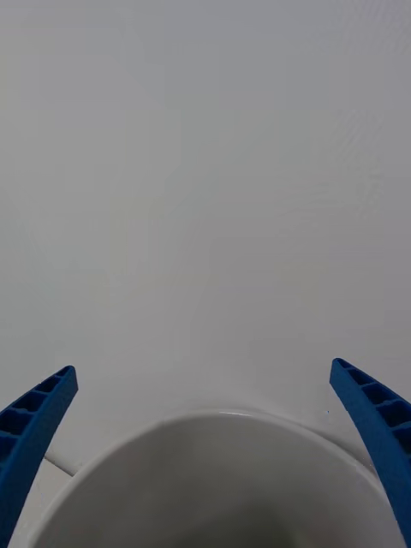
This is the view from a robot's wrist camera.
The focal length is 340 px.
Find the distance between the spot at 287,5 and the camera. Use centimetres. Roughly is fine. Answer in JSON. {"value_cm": 19}
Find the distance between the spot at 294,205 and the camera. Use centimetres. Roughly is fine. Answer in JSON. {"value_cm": 21}
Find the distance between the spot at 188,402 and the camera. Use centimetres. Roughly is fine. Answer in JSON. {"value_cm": 28}
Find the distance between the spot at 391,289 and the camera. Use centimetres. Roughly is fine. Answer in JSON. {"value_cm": 20}
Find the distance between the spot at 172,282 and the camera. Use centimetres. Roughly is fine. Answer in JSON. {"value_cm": 25}
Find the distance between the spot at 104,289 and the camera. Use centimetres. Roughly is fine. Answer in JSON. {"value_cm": 28}
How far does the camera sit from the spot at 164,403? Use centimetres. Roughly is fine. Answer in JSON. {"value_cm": 29}
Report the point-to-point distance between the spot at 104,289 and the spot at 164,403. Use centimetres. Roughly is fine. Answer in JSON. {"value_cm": 11}
